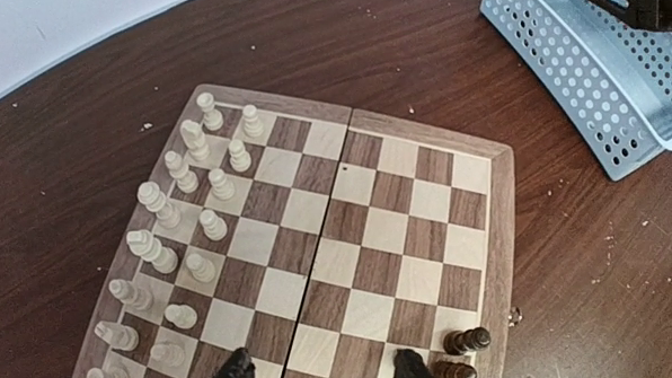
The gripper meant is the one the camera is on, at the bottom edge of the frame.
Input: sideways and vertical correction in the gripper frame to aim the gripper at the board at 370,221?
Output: right: 3.2 cm, then down: 5.5 cm
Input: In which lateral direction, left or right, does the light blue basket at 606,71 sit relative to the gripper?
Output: right
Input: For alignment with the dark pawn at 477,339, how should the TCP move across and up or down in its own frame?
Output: right: 8.3 cm, then down: 7.2 cm
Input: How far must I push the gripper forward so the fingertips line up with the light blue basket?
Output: 22.0 cm
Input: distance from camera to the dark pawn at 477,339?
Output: 18.2 cm
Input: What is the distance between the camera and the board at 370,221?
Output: 26.5 cm
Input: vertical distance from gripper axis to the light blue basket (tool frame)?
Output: up: 5.7 cm
